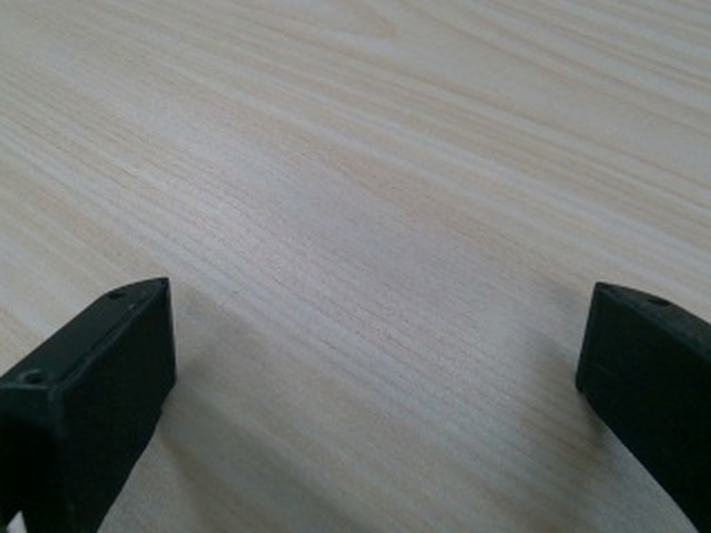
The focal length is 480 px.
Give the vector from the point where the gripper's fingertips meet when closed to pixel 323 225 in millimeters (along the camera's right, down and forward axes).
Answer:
(-11, -19, 9)

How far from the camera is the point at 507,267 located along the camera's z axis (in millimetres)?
119

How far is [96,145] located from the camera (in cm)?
13.0

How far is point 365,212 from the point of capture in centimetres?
12.4

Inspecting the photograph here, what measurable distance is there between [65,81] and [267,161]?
2.80 inches

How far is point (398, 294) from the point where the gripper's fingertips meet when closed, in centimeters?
0.8

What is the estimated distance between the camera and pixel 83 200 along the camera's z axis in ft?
0.400

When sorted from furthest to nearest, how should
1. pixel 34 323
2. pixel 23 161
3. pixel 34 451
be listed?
1. pixel 23 161
2. pixel 34 323
3. pixel 34 451

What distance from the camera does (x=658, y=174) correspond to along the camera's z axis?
13.4 centimetres

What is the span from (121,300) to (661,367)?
8.2 centimetres

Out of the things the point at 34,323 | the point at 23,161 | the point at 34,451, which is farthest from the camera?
the point at 23,161

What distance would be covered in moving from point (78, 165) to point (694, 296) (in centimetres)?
15.9

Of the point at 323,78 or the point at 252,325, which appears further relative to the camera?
the point at 323,78

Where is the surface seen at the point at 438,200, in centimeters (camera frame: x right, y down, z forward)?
(2.1, -1.7, 12.7)

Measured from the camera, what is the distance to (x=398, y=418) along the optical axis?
101 millimetres

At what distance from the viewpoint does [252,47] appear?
0.495 feet

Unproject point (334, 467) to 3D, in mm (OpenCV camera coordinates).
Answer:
(-4, 40, 96)

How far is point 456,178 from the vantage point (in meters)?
0.130

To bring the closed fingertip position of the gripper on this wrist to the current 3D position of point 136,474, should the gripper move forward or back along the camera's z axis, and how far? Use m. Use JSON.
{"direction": "back", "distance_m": 0.019}

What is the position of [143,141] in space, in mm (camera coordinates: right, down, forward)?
(-60, -35, 132)

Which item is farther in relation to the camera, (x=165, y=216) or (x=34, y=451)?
(x=165, y=216)

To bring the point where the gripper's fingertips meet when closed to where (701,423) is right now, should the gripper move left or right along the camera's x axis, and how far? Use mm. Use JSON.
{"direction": "right", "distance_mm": 44}

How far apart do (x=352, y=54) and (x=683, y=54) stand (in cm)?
10.4

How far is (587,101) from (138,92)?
133 mm

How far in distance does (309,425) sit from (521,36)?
5.40 inches

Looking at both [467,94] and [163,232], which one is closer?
[163,232]

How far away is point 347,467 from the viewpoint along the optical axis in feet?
0.315
